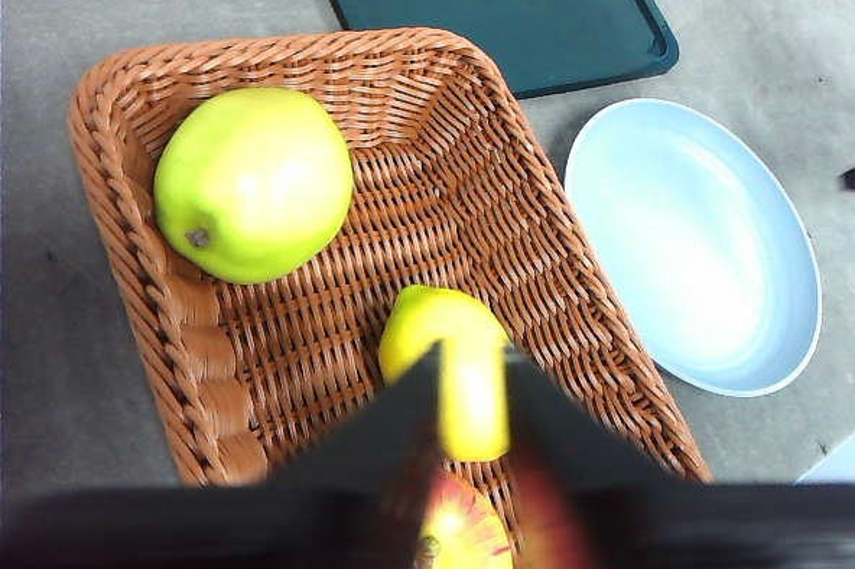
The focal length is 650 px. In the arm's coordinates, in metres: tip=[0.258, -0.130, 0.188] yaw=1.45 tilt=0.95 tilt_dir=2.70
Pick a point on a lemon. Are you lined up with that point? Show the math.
Lemon: pixel (425, 319)
Where the gripper would land if lowered vertically: (299, 491)
Error right in the image ≈ 0.031 m
Error up in the image ≈ 0.058 m
Image right, in the arm's axes = (cos(yaw), sin(yaw)) = (cos(1.45), sin(1.45)) = (0.121, 0.993)
Image up, in the arm's axes = (-sin(yaw), cos(yaw)) = (-0.993, 0.121)
Move = error right × image right + error up × image up = 0.031 × (0.121, 0.993) + 0.058 × (-0.993, 0.121) = (-0.054, 0.038) m
Goal = tip + move = (0.258, -0.130) + (-0.054, 0.038) = (0.204, -0.092) m
Distance to move = √((-0.054)² + 0.038²) = 0.066 m
Lined up (within 0.02 m)? 0.066 ≥ 0.02, so no
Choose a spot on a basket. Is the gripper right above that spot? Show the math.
Basket: pixel (433, 67)
Where the gripper would land if lowered vertically: (299, 491)
Error right in the image ≈ 0.032 m
Error up in the image ≈ 0.199 m
Image right, in the arm's axes = (cos(yaw), sin(yaw)) = (cos(1.45), sin(1.45)) = (0.121, 0.993)
Image up, in the arm's axes = (-sin(yaw), cos(yaw)) = (-0.993, 0.121)
Move = error right × image right + error up × image up = 0.032 × (0.121, 0.993) + 0.199 × (-0.993, 0.121) = (-0.194, 0.056) m
Goal = tip + move = (0.258, -0.130) + (-0.194, 0.056) = (0.064, -0.074) m
Distance to move = √((-0.194)² + 0.056²) = 0.202 m
Lined up (within 0.02 m)? 0.202 ≥ 0.02, so no
